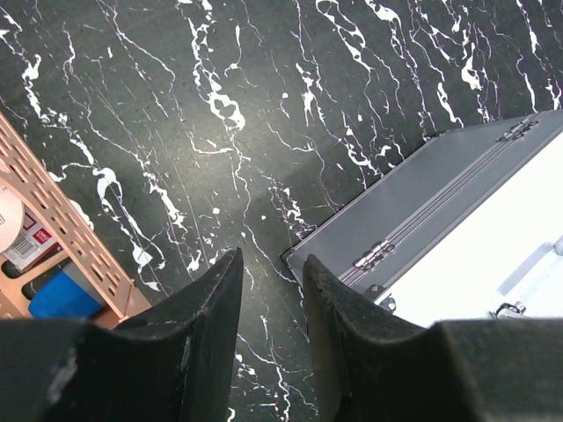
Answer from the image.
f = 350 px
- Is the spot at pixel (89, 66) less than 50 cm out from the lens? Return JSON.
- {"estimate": true}
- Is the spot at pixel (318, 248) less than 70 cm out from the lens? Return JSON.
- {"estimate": true}
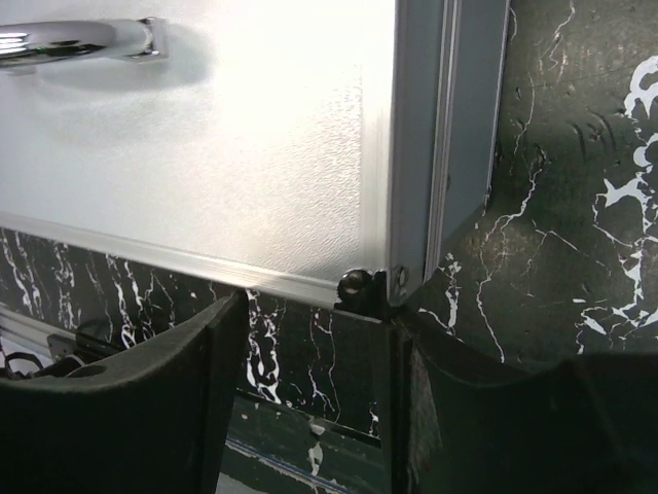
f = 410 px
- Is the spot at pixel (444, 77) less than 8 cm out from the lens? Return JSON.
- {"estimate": false}
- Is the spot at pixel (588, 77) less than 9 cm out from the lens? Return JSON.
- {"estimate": false}
